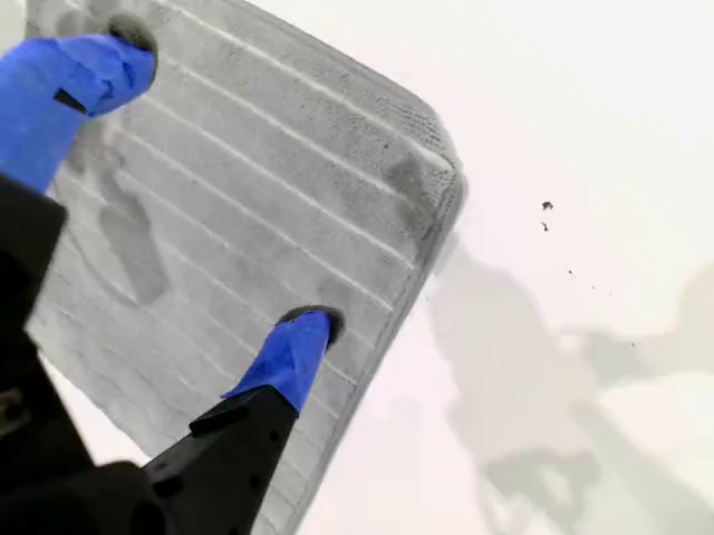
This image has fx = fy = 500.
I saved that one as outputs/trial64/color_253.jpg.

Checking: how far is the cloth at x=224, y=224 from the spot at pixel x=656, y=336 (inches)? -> about 8.7 inches
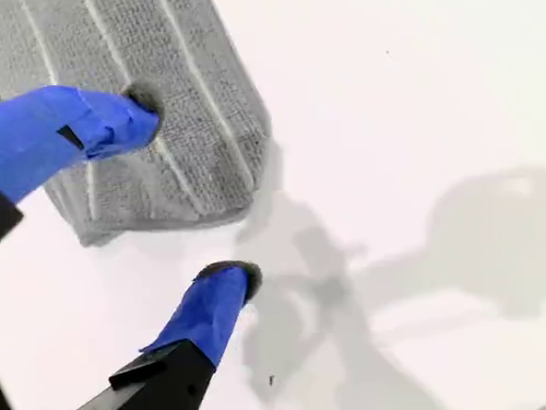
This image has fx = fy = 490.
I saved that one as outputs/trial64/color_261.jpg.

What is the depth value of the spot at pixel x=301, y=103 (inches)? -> about 7.1 inches
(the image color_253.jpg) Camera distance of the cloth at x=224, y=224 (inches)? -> about 11.4 inches
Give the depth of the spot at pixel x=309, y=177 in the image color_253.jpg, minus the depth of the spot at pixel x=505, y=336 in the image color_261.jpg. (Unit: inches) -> 3.5 inches
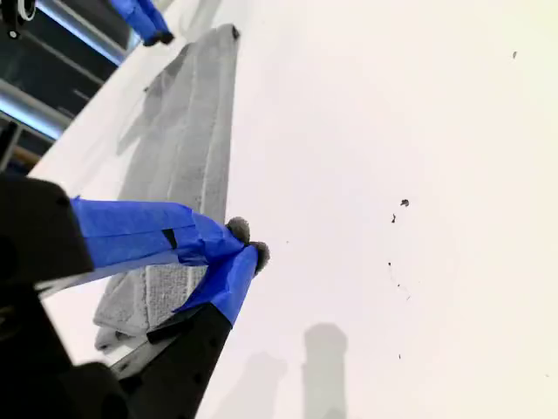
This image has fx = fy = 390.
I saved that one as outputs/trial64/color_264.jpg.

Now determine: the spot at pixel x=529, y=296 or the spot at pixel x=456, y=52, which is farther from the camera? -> the spot at pixel x=456, y=52
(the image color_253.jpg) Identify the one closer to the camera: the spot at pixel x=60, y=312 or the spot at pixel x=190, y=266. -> the spot at pixel x=190, y=266
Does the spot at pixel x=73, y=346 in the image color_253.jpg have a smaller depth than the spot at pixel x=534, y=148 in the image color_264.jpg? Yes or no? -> no
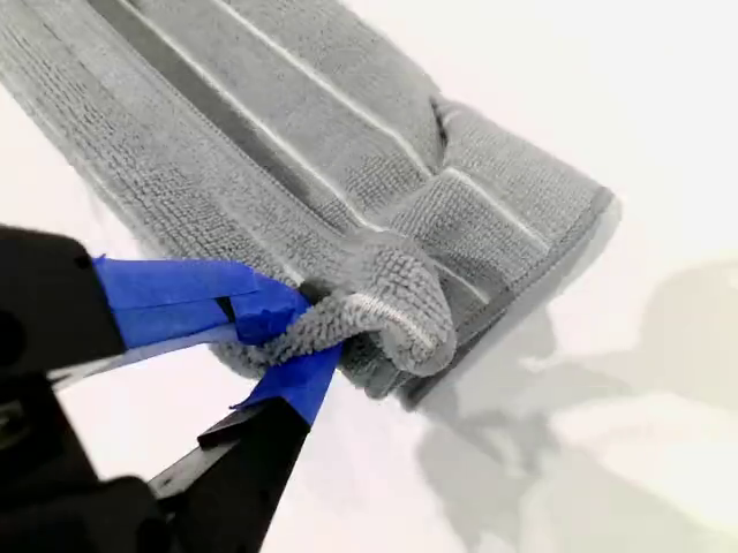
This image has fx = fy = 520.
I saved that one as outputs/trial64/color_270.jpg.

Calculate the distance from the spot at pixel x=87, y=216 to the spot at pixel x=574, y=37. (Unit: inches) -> about 10.5 inches
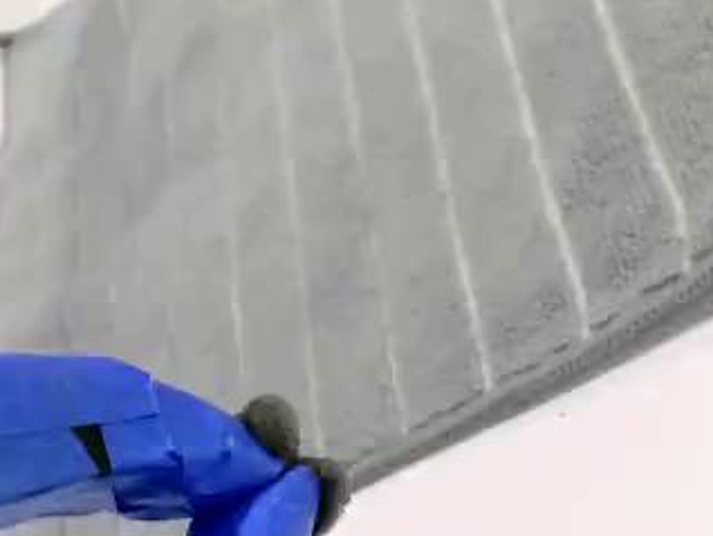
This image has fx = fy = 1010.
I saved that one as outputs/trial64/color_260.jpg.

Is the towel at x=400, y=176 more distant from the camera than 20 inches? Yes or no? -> no
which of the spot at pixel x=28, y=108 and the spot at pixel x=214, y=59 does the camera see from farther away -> the spot at pixel x=28, y=108
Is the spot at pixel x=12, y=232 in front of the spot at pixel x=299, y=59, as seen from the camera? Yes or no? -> no
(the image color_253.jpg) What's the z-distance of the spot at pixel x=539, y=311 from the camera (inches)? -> about 8.3 inches
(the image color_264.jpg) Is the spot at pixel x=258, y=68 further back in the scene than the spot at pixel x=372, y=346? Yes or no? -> yes
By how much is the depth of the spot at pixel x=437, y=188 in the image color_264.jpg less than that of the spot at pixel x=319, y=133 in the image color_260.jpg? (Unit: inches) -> 5.1 inches
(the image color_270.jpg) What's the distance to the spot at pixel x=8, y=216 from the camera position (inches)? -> about 13.4 inches
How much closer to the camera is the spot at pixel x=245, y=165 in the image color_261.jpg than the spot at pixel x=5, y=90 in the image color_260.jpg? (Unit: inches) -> 11.4 inches
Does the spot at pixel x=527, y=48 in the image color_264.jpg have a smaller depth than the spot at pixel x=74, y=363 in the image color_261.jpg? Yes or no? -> yes
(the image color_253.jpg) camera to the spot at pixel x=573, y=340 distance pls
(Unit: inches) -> about 8.1 inches
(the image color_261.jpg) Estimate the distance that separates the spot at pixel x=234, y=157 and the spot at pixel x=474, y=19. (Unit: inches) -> about 3.7 inches
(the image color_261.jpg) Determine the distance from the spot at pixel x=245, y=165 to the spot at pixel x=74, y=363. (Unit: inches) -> about 5.6 inches
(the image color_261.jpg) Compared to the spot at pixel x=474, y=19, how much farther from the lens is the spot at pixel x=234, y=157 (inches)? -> about 1.4 inches
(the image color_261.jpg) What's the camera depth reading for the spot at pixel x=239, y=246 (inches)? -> about 7.9 inches
